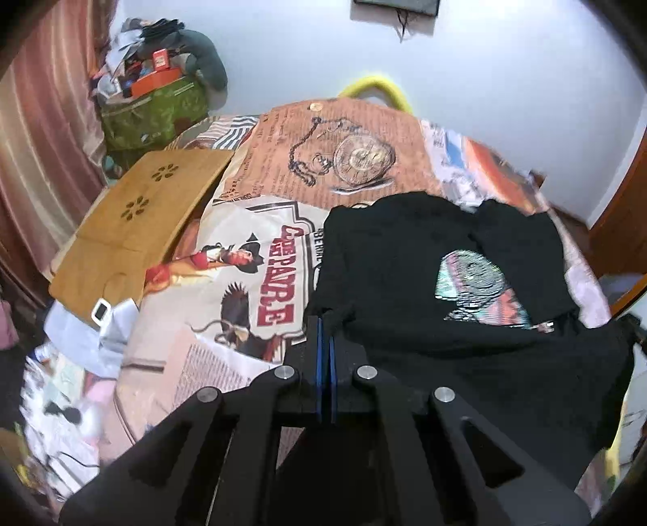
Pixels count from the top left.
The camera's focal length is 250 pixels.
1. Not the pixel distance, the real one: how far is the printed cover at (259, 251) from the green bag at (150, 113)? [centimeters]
Looks like 117.6 centimeters.
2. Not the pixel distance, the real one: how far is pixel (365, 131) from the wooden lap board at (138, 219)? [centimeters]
Looks like 53.7 centimeters.
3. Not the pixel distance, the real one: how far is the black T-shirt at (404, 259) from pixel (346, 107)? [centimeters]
Looks like 47.9 centimeters.
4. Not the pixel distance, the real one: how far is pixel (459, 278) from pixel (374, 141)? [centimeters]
Looks like 36.8 centimeters.
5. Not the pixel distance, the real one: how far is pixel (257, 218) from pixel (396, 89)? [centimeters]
Looks like 117.1 centimeters.
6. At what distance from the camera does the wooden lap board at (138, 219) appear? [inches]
It's about 16.4 inches away.
